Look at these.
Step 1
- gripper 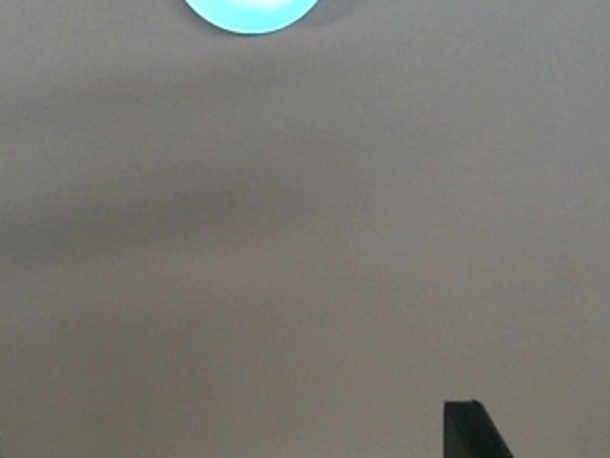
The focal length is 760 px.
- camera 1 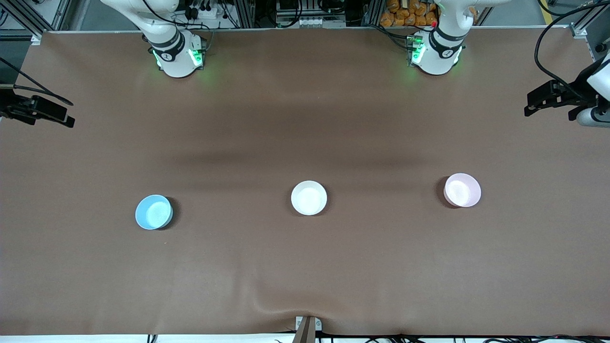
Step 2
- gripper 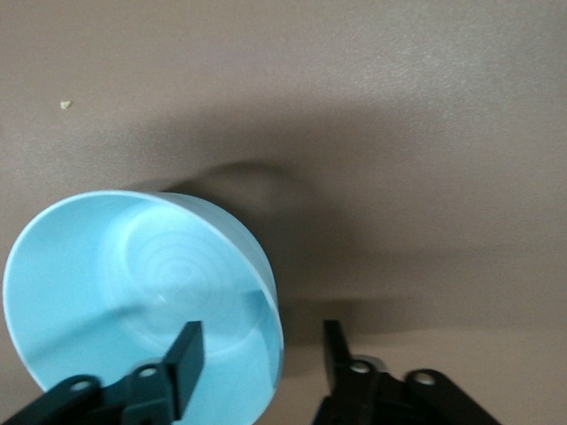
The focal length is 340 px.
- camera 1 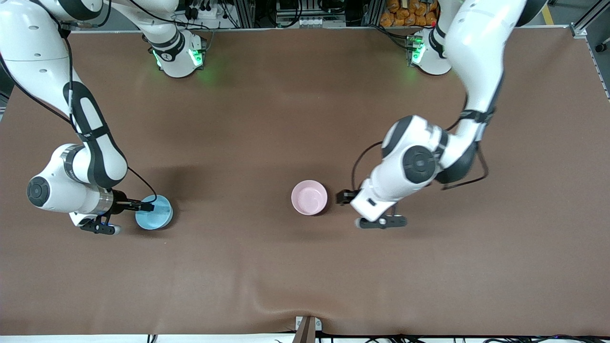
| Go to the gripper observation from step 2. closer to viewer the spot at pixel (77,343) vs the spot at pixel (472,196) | spot at pixel (472,196) |
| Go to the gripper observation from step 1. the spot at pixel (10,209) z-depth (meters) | 0.629 |
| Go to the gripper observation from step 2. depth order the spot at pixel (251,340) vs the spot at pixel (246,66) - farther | spot at pixel (251,340) |
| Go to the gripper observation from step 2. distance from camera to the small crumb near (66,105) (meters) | 0.160 |
